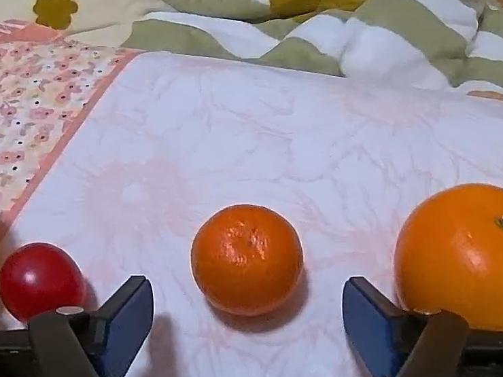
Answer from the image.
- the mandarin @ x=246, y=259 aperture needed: 0.036 m
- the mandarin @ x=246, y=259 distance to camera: 0.156 m
